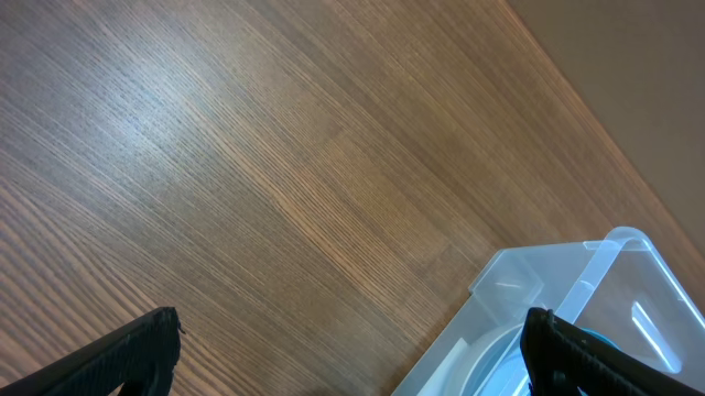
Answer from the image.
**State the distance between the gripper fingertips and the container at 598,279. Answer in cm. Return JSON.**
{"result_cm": 24.3}

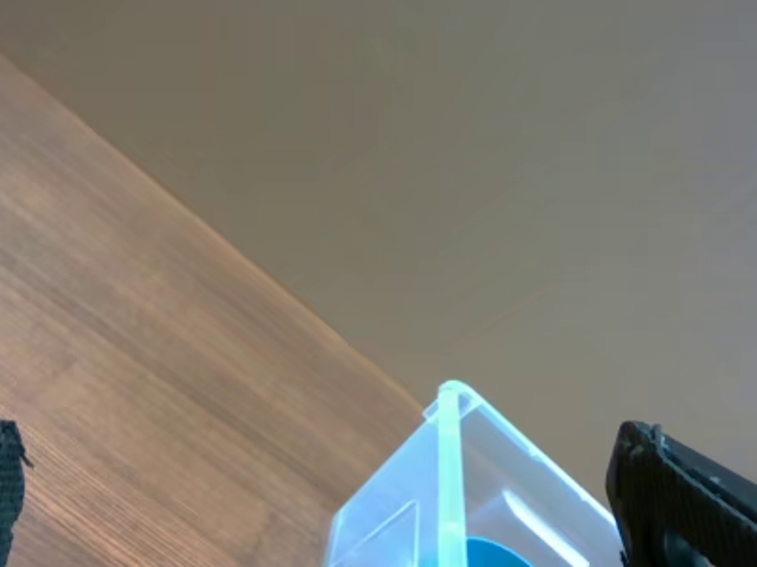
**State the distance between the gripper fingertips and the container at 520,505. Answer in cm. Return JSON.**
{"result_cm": 40.8}

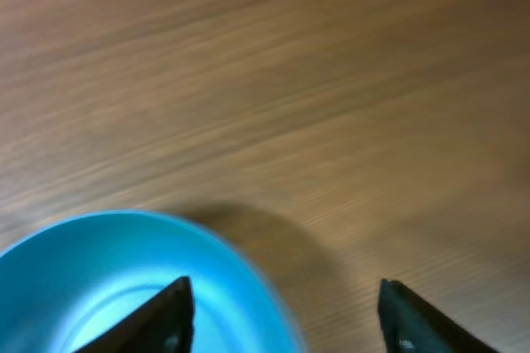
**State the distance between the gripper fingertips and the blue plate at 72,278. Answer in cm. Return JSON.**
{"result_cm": 17.2}

